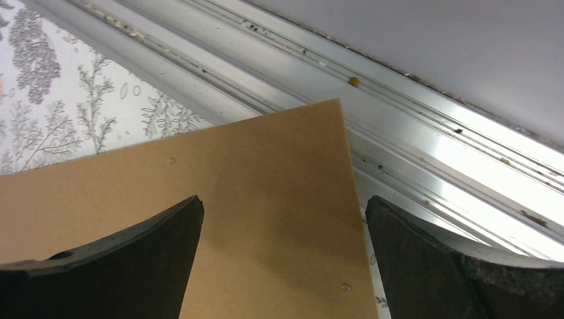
> Find the distance between point x=537, y=86 and point x=275, y=32. (in centimetres)
13.8cm
> Find the distance between point x=509, y=72 and point x=537, y=197. (in centimetres)
6.2cm
> Find the distance between point x=401, y=26 and point x=4, y=180. (in centimetres)
32.9cm
> For point x=537, y=197 and point x=275, y=32, which is farther from the camera?
point x=275, y=32
